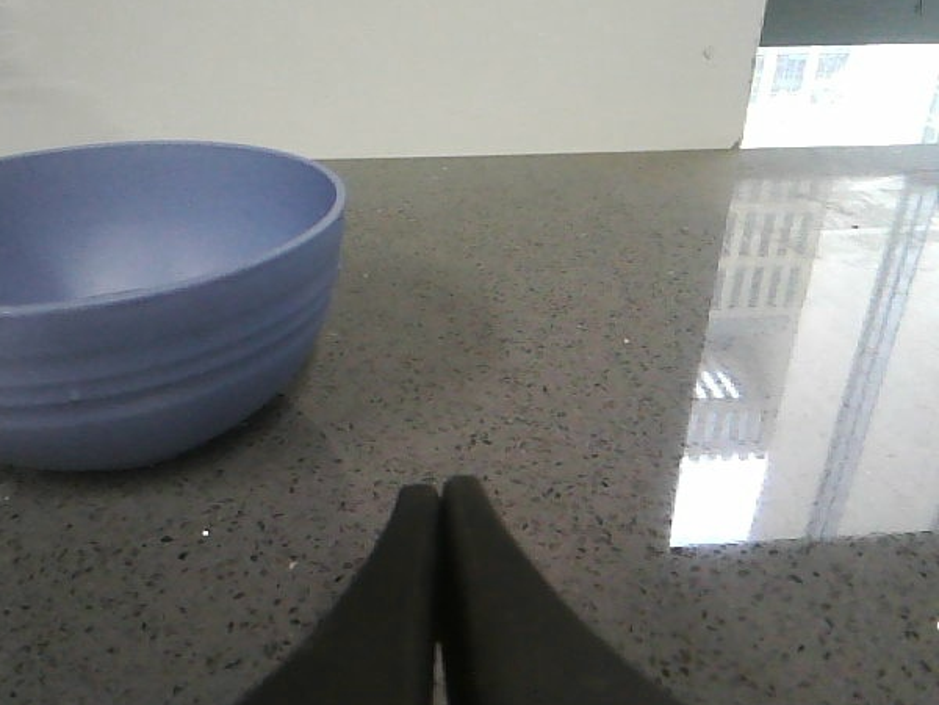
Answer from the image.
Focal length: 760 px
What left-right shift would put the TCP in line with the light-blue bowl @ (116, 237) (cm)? Left 12.7 centimetres.
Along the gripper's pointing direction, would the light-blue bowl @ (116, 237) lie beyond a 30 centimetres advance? No.
